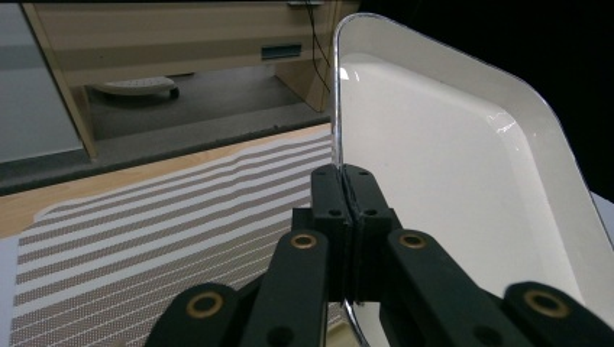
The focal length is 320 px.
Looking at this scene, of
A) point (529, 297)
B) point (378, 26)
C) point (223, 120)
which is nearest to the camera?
point (529, 297)

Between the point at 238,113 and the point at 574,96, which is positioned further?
the point at 238,113

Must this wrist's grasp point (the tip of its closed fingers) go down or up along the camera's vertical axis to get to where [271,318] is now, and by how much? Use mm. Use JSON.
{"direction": "down", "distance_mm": 16}

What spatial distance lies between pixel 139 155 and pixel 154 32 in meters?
0.509

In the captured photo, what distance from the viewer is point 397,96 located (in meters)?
0.225

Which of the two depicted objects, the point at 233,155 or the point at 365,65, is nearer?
the point at 365,65

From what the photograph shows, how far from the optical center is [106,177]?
42.2 cm

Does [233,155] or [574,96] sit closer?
[233,155]

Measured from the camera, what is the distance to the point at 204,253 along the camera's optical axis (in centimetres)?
32.4

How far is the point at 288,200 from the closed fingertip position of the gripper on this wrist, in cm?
28.5

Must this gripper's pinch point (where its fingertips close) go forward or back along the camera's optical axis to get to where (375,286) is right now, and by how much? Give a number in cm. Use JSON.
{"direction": "back", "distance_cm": 3.3}

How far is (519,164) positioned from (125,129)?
1.637 m

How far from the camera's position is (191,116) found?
5.390 ft

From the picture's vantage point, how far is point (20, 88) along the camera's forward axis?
1039 mm

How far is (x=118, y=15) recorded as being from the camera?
1096 millimetres

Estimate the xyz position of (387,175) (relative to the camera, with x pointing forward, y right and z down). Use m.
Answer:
(0.187, 0.047, 0.001)

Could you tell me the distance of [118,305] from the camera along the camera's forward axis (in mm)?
273

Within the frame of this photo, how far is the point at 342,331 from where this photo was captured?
0.272 meters

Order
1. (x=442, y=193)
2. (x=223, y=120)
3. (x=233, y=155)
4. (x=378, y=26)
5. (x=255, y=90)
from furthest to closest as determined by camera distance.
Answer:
(x=255, y=90) > (x=223, y=120) > (x=233, y=155) > (x=378, y=26) > (x=442, y=193)

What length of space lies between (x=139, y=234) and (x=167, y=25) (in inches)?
44.46

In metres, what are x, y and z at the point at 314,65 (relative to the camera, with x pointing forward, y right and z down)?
(1.683, 0.039, -0.579)

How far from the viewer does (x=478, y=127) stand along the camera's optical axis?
24.1 centimetres

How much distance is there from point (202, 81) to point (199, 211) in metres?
1.782

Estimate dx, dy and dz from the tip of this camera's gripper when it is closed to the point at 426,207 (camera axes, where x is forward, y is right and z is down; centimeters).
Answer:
(7.2, 6.1, 1.3)

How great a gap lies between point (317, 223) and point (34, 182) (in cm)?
147.0

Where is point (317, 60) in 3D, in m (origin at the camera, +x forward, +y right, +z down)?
(1.660, 0.054, -0.602)

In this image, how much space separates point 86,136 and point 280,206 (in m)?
1.226
